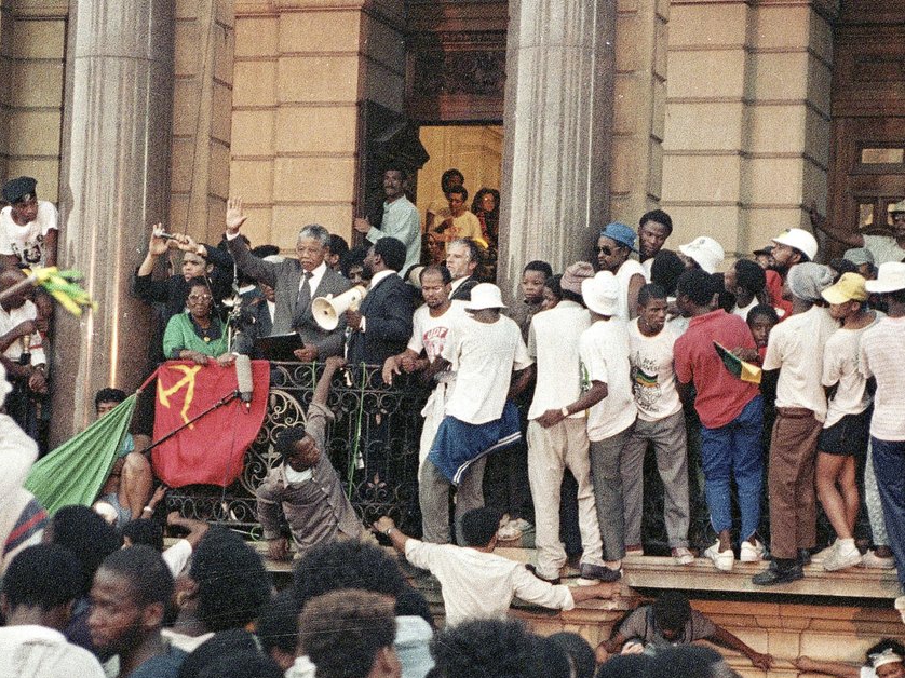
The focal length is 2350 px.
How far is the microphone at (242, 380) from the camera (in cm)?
1606.2
